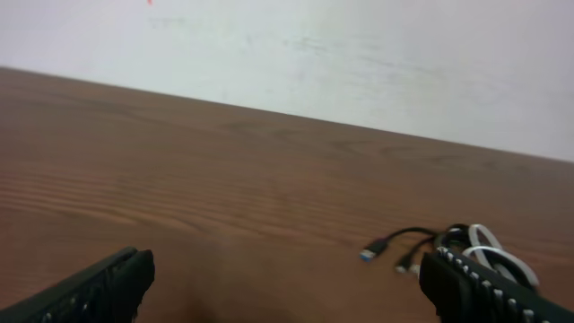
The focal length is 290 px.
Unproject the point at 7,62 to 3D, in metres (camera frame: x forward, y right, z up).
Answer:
(0.541, -0.527, 0.187)

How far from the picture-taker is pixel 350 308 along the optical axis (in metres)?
0.268

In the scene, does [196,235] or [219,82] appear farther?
[219,82]

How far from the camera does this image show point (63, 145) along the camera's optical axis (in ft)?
1.253

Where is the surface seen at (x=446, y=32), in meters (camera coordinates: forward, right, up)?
(0.537, 0.291, 0.241)

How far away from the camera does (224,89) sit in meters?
0.579

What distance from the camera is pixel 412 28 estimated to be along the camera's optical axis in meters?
0.531

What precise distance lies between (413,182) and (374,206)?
0.119m

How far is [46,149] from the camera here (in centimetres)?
37.0

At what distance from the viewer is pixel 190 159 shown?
0.413 meters

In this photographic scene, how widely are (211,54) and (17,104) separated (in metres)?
0.311

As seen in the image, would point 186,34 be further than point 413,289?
Yes

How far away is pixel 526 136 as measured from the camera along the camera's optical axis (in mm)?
662

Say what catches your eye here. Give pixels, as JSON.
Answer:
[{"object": "cables", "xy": [457, 245]}]

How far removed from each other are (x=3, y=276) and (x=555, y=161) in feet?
3.278

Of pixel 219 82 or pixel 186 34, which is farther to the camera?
pixel 219 82

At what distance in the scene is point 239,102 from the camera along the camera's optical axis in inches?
23.37

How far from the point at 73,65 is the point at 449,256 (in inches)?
26.90
